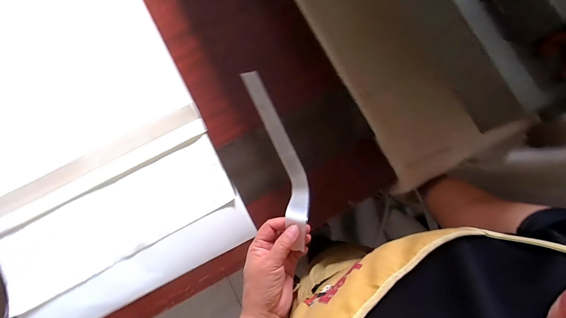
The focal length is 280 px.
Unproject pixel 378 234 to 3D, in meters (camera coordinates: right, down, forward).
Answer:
(0.429, 0.340, 1.242)

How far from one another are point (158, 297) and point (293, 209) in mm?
323

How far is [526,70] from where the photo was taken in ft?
1.049

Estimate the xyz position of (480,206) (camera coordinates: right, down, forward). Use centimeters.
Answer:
(28.9, 7.0, 40.3)

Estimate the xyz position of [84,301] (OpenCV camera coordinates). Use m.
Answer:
(-0.355, 0.255, 0.493)

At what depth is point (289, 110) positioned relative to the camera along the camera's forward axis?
56.7 cm

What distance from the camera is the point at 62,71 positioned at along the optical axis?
59.7 cm

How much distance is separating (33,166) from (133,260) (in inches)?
10.85

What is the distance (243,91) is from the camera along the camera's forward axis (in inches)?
22.37

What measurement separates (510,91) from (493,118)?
0.032 meters

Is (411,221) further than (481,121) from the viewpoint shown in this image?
Yes

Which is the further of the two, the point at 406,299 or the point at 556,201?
the point at 556,201

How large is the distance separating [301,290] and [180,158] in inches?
13.00

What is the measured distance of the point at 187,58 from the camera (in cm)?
57.0

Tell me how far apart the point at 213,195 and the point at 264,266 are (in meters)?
0.222

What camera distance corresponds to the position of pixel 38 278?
0.491 metres

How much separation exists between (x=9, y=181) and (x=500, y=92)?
2.602ft

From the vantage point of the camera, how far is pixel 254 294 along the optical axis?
1.100 feet

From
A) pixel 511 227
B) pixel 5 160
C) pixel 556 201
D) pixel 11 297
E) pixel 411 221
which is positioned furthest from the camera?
pixel 411 221

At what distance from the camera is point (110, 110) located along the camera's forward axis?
22.85 inches

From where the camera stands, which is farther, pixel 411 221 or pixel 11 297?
pixel 411 221

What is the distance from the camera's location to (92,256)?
1.662 ft

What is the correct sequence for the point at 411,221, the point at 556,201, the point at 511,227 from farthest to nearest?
the point at 411,221 > the point at 556,201 > the point at 511,227
